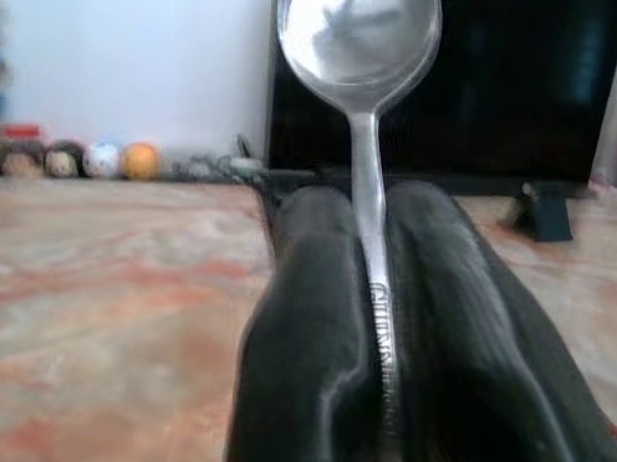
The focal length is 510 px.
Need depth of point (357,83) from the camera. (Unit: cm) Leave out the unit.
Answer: 12.2
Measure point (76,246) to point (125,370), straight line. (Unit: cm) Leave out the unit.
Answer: 25.8
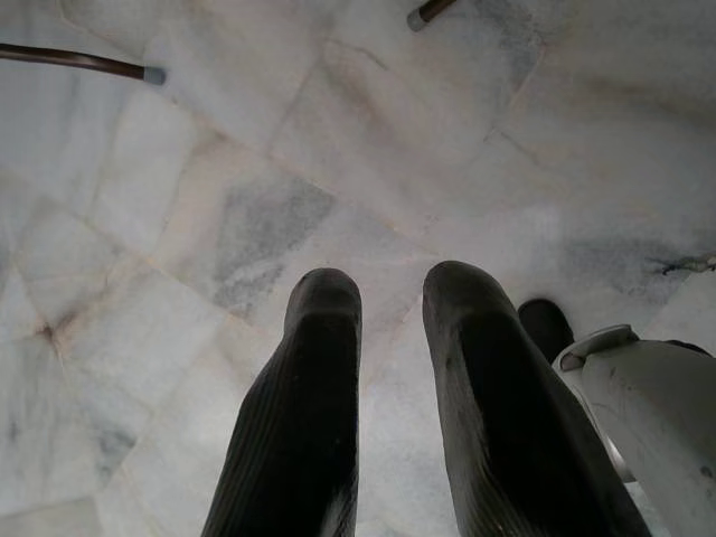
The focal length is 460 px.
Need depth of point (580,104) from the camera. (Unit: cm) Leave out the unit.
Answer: 60.5
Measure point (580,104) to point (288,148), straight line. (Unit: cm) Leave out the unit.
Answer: 41.6
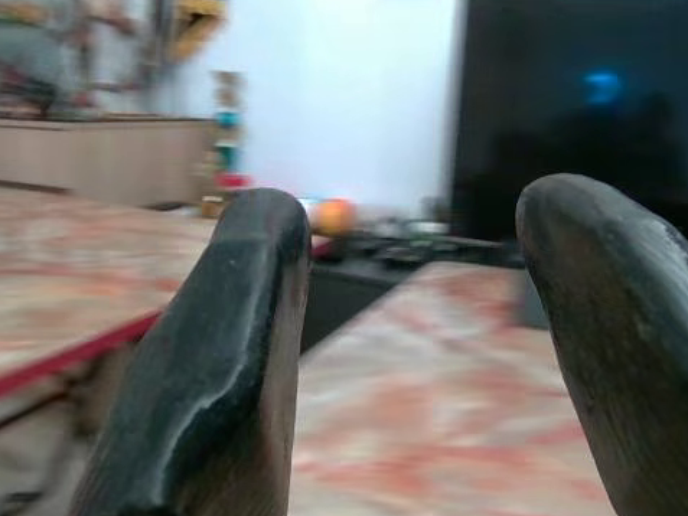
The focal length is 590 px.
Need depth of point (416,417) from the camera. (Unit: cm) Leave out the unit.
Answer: 49.6
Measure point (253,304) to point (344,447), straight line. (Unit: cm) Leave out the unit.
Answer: 40.2
